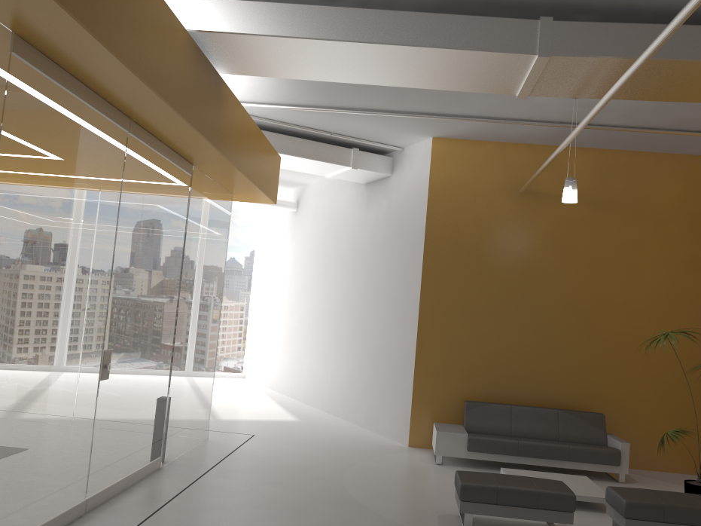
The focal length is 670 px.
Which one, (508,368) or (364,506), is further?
(508,368)

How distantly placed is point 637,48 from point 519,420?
530cm

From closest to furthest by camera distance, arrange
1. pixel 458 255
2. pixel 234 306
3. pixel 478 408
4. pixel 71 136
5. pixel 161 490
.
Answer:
1. pixel 71 136
2. pixel 161 490
3. pixel 478 408
4. pixel 458 255
5. pixel 234 306

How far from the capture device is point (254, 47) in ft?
19.2

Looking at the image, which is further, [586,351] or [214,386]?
[214,386]

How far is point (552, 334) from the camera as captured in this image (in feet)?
31.0

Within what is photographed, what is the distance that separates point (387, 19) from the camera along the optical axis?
551 centimetres

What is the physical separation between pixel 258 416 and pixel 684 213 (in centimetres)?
725

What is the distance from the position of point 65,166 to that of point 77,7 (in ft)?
4.34

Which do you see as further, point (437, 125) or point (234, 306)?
point (234, 306)

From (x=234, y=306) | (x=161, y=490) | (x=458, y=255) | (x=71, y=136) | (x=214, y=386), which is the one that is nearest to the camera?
(x=71, y=136)

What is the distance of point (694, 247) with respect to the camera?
941 centimetres

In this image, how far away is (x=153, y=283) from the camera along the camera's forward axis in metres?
6.54

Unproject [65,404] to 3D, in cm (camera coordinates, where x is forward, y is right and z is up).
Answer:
(501, -212, -105)

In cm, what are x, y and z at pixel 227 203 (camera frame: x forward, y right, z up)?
(888, -164, 79)

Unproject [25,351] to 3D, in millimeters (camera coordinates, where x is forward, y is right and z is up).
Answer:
(4416, -2133, -580)

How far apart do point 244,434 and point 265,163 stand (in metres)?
3.79

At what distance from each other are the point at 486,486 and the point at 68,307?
376cm

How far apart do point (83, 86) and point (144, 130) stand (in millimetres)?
1151

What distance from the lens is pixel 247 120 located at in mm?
7637

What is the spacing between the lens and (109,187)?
544 centimetres

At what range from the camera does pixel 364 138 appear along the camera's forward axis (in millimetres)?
10235

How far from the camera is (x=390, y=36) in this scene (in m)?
5.50
